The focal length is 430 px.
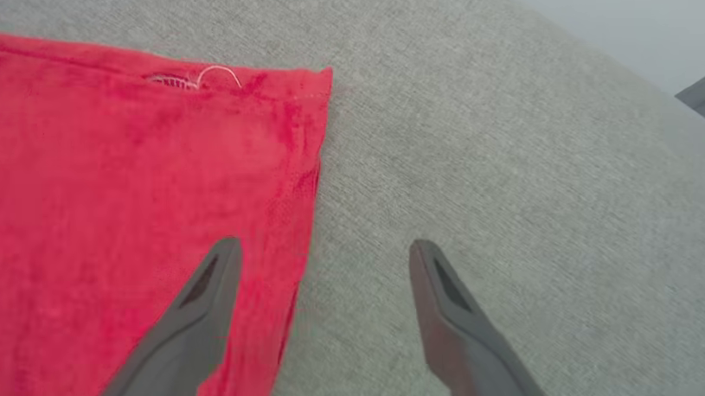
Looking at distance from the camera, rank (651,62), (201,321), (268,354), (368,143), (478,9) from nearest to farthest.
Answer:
(201,321)
(268,354)
(368,143)
(478,9)
(651,62)

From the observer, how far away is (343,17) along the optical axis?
22.6cm

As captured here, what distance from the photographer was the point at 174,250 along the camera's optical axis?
0.17 m

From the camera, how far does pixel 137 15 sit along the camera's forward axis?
7.68 inches

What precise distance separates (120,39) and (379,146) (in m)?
0.13

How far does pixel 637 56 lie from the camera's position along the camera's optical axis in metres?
0.41

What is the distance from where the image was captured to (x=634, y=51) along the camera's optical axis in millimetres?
402

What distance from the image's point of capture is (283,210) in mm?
183

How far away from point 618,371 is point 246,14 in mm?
248

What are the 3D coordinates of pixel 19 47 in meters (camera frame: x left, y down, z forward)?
(0.148, -0.067, 0.173)

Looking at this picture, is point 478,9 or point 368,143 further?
point 478,9

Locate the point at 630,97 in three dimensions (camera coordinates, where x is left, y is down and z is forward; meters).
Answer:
(-0.166, -0.061, 0.265)

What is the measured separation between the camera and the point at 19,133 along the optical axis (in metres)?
0.16

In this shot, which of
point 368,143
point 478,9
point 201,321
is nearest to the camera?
point 201,321

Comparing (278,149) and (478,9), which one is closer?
(278,149)

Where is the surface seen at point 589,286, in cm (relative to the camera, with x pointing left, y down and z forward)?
(-11.3, 4.3, 21.6)

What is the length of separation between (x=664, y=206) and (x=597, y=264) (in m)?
0.06

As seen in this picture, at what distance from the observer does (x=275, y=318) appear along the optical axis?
171mm

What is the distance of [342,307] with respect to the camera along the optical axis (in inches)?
7.10

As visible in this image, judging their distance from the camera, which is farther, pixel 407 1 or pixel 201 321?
pixel 407 1

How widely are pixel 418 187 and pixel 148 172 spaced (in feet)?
0.40

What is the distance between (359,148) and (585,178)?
0.12 metres

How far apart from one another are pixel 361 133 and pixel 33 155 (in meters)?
0.14
